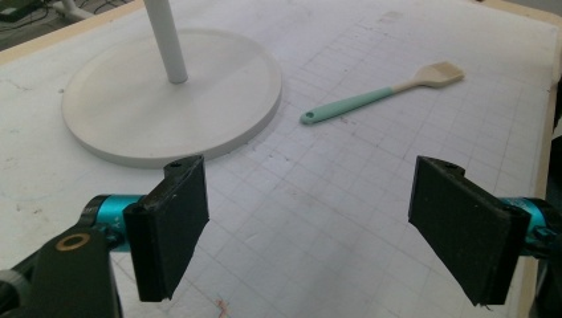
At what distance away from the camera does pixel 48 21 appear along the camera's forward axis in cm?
158.5

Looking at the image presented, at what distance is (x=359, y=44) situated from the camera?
364 millimetres

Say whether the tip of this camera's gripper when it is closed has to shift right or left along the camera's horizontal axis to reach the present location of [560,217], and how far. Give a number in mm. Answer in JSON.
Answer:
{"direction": "right", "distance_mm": 61}

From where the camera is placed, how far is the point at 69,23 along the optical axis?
158.2 cm

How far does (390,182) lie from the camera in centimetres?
23.0

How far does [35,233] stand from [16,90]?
17.9 cm

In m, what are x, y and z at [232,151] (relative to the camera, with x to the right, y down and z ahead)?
(-0.041, -0.006, 0.244)

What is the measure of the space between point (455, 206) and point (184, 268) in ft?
0.26

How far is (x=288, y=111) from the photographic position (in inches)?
10.97

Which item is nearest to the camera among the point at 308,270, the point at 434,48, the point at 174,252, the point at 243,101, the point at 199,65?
the point at 174,252

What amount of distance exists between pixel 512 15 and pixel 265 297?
0.54 m

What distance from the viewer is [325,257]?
0.19m

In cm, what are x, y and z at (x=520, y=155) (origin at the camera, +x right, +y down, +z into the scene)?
(21.3, -0.2, 25.3)

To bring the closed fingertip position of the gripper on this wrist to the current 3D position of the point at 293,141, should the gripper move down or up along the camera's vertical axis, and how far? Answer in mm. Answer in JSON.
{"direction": "up", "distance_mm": 23}

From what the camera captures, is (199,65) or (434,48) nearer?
(199,65)

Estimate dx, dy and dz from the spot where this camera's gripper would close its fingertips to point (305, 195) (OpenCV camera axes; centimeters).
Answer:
(0.9, 2.1, 10.6)

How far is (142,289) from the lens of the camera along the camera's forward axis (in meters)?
0.07

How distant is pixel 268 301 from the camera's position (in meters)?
0.17

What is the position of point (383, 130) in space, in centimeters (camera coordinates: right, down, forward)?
(9.5, -2.6, 26.7)

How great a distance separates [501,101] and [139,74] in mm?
378

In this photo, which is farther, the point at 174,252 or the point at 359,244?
the point at 359,244

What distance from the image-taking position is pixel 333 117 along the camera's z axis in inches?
10.84

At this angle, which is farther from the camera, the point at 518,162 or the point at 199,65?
the point at 199,65

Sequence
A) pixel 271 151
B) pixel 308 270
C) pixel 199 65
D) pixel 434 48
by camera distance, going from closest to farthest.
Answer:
pixel 308 270, pixel 271 151, pixel 199 65, pixel 434 48

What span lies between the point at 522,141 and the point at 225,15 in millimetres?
379

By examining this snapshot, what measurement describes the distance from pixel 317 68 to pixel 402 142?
0.13m

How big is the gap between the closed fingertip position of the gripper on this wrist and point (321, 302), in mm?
99
